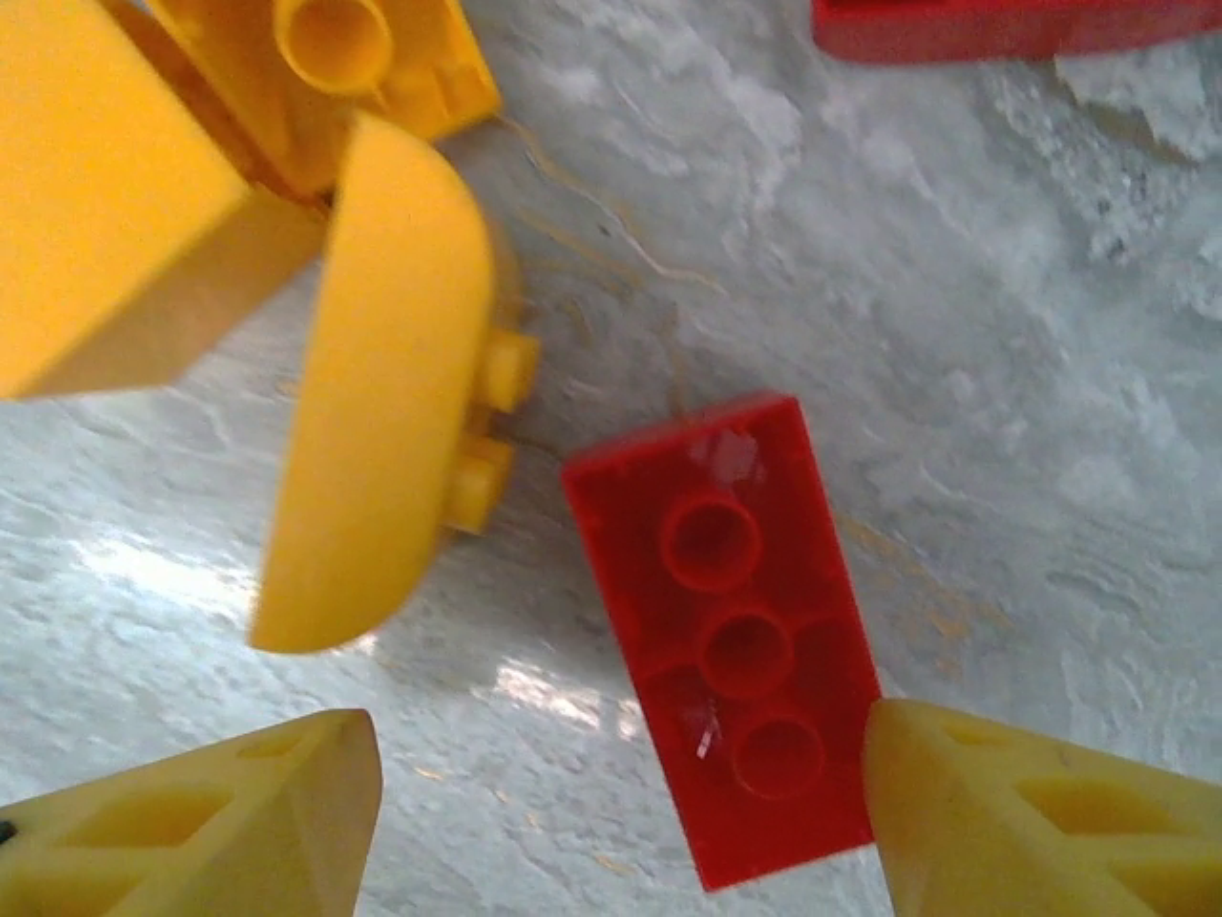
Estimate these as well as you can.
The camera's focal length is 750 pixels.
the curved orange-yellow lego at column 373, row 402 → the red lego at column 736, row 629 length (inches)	2.2
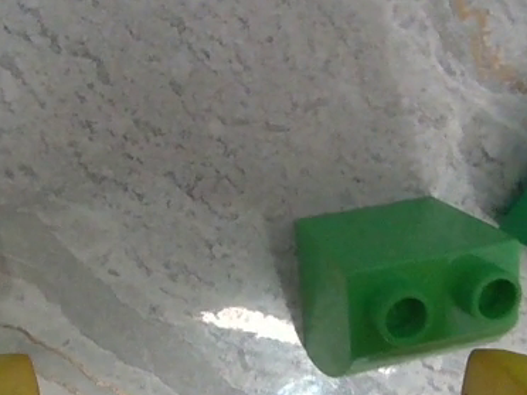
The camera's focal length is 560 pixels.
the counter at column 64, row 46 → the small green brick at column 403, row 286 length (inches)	2.8
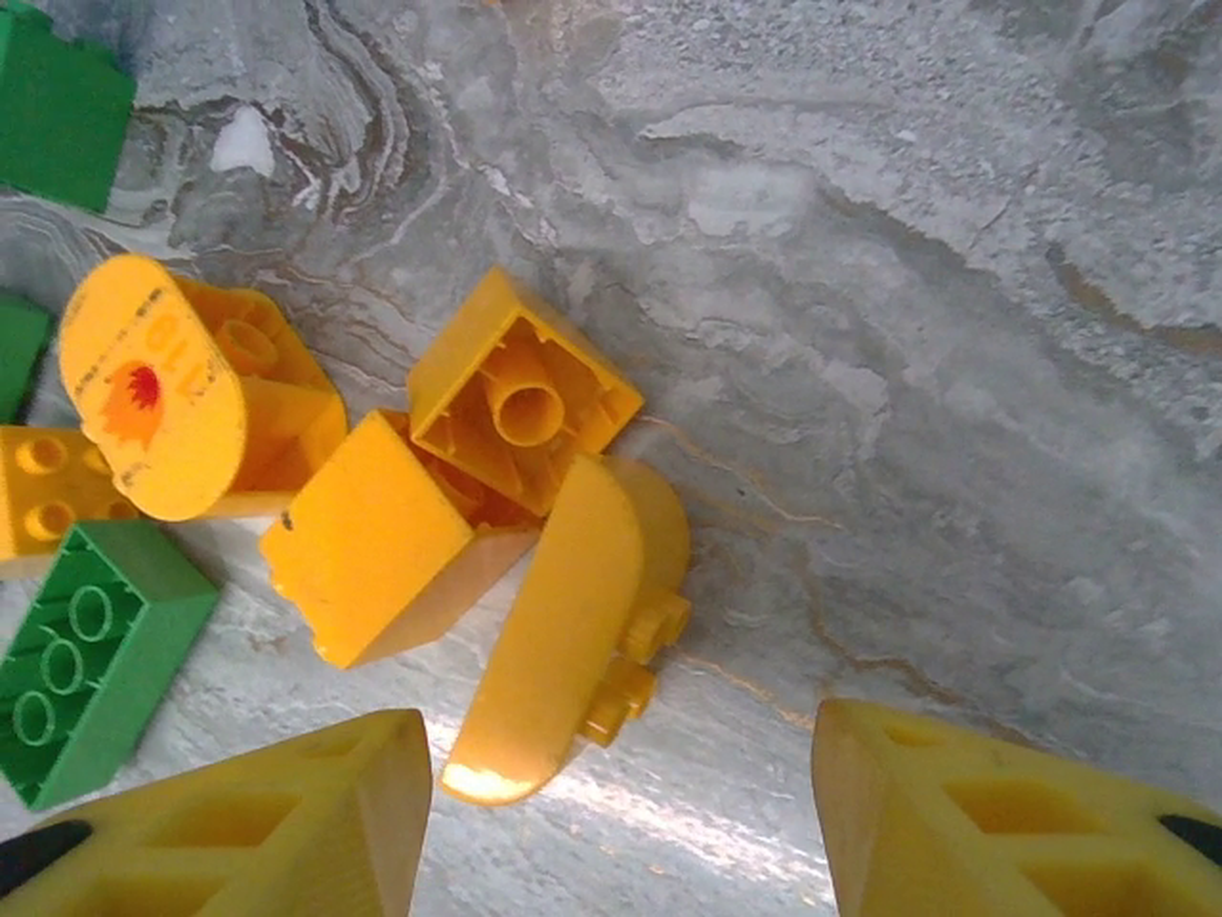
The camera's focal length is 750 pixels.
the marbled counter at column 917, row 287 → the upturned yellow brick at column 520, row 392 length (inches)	3.0
